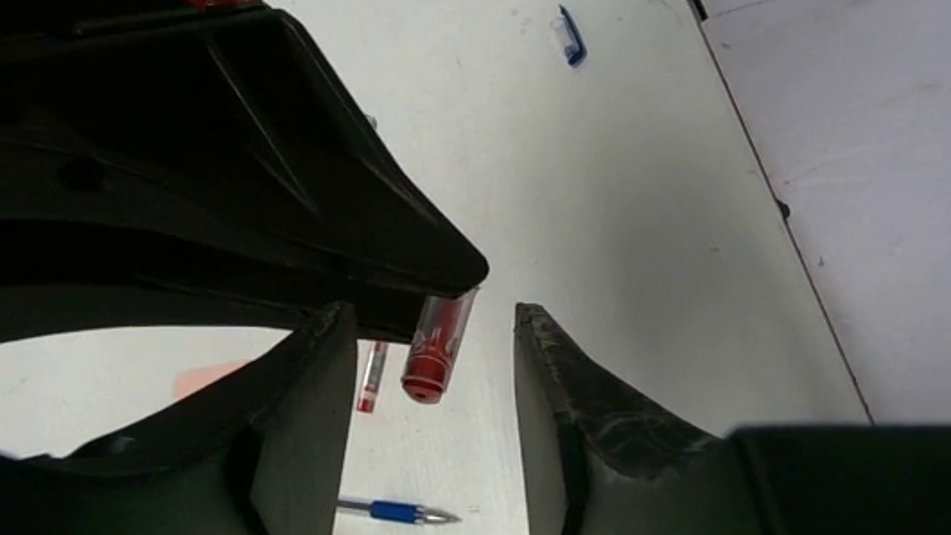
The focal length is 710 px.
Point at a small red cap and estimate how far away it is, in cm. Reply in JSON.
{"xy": [438, 343], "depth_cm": 14.2}
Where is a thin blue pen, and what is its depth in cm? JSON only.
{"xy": [402, 512], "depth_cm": 40.2}
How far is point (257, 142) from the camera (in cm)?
14.7
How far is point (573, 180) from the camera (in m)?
0.43
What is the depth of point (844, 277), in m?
0.34
